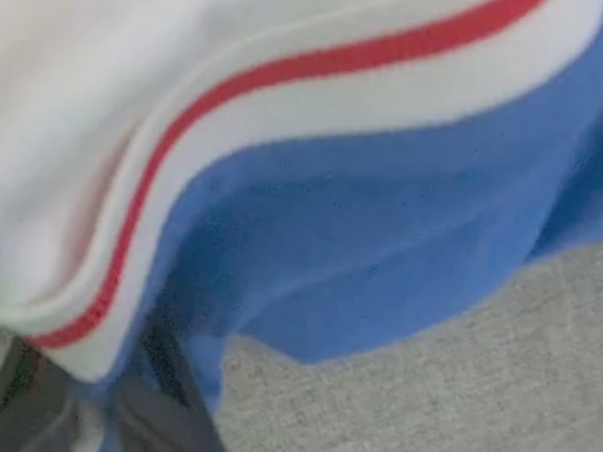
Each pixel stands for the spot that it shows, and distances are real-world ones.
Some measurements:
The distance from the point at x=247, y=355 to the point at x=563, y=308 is six centimetres.
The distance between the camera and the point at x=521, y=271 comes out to fifteen centimetres.
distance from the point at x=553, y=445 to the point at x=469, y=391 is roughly three centimetres
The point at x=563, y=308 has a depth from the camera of fifteen centimetres.
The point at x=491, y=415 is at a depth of sixteen centimetres.
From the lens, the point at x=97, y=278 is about nine centimetres away.
